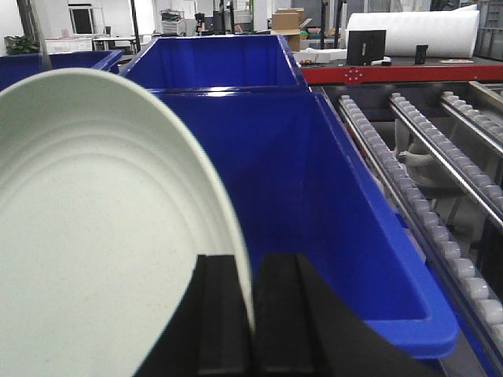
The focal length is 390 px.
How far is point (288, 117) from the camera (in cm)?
64.5
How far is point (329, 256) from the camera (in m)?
0.501
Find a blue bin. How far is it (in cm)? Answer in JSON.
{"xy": [231, 63], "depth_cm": 106.4}
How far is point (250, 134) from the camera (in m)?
0.657
